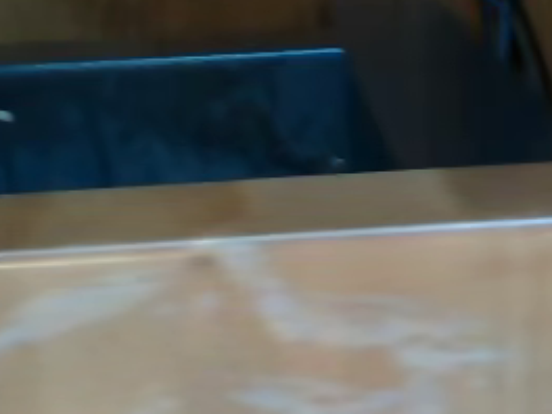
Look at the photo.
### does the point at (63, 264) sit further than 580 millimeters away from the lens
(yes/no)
No

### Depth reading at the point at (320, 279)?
Around 262 millimeters.

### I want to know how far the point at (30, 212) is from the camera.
Roughly 277 millimeters from the viewpoint.

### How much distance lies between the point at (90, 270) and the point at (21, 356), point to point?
My estimate is 24 millimeters.

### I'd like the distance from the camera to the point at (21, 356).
The depth is 262 millimeters.

